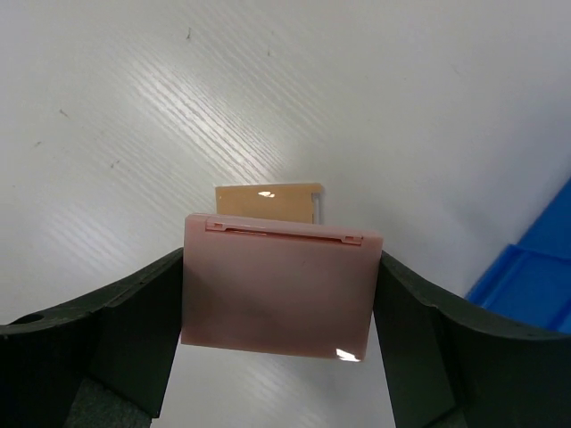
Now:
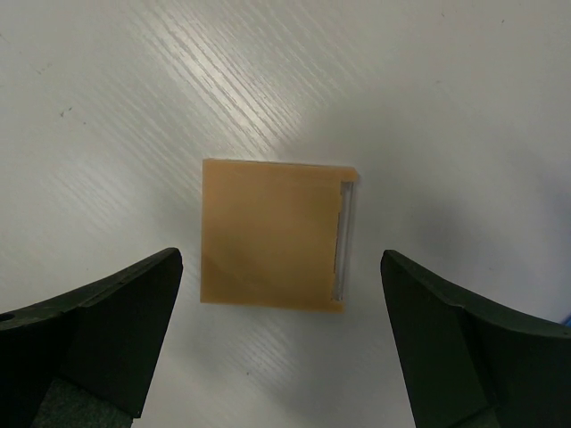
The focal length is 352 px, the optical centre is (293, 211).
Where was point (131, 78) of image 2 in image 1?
[160, 136]
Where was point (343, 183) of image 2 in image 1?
[312, 194]
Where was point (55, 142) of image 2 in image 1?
[108, 185]
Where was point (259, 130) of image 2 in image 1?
[252, 164]
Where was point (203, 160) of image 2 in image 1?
[215, 188]
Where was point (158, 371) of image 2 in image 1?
[191, 350]
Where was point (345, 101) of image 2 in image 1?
[308, 139]
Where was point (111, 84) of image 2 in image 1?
[147, 142]
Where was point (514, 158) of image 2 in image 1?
[427, 166]
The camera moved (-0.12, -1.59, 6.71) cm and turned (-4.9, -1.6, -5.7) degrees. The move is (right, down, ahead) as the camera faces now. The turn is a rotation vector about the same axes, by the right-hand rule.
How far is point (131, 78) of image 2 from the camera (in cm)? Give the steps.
Same point in image 1: (160, 136)
Lens distortion: small
With the camera's turn undone = (160, 136) rotated by (4.9, 1.6, 5.7) degrees = (178, 92)
Parallax in x = 178 − 131 = 47 px
Pixels from centre = 178 − 293 = -115 px
Depth = (focal length × move right − pixels from centre × move ahead) / parallax = (352 × (-0.12) − (-115) × 6.71) / 47 = (-42.24 − (-771.65)) / 47 = 729.41 / 47 = 15.5 cm
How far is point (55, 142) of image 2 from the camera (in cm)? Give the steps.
Same point in image 1: (108, 185)
Lens distortion: small
With the camera's turn undone = (108, 185) rotated by (4.9, 1.6, 5.7) degrees = (123, 137)
Parallax in x = 123 − 55 = 68 px
Pixels from centre = 123 − 293 = -170 px
Depth = (focal length × move right − pixels from centre × move ahead) / parallax = (352 × (-0.12) − (-170) × 6.71) / 68 = (-42.24 − (-1140.7)) / 68 = 1098.46 / 68 = 16.2 cm
